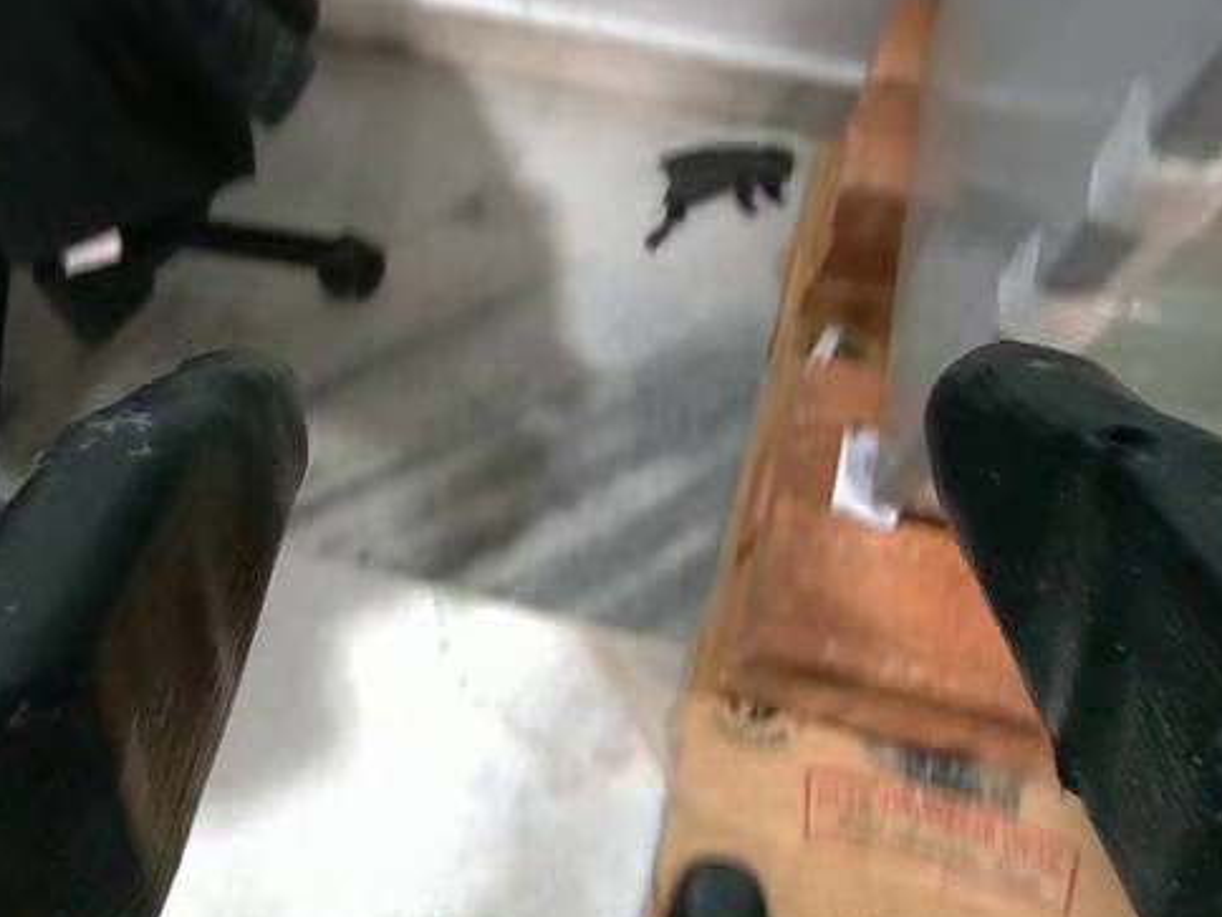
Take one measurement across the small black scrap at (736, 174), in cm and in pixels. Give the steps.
Real span ≈ 12.5 cm
Edge pixels: (664, 201), (792, 154)
Apparent span = sqrt((792 - 664)^2 + (201 - 154)^2) = 136 px
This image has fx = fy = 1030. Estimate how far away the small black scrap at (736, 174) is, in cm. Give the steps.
Depth = focal length * real span / apparent span = 1030 * 12.5 / 136 = 94.7 cm
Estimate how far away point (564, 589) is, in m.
0.77
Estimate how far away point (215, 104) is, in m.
0.49
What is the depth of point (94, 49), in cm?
43.2
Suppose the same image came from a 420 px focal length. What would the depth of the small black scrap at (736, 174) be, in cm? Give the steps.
Depth = focal length * real span / apparent span = 420 * 12.5 / 136 = 38.6 cm
